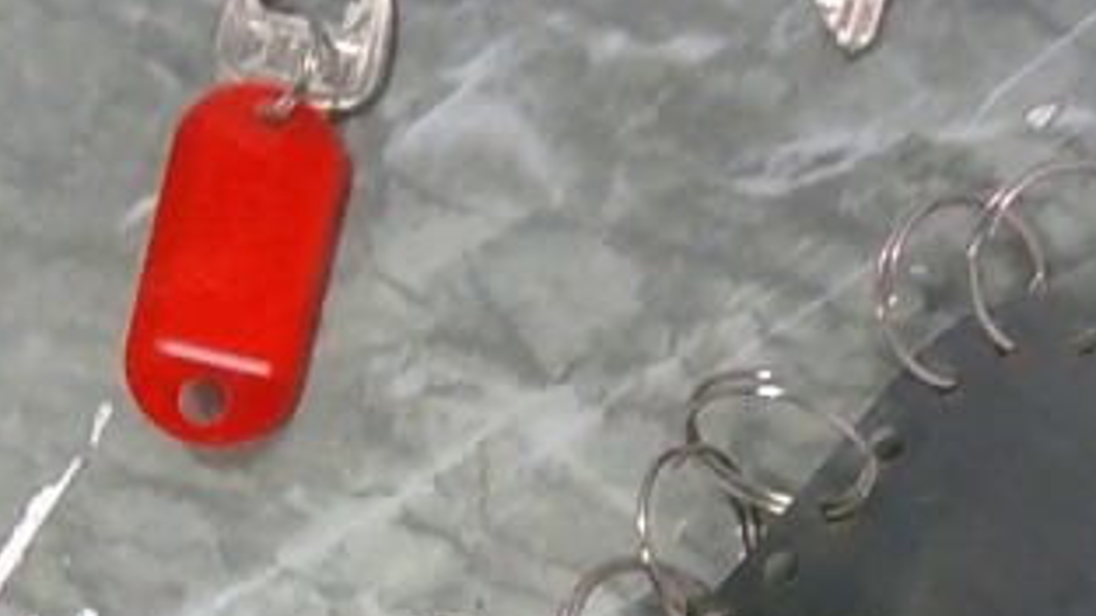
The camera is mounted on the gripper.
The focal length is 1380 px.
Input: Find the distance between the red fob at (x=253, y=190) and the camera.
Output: 7.1 in.
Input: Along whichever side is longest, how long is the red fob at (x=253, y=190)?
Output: 1.9 in.
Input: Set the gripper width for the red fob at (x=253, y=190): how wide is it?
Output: 0.9 in.
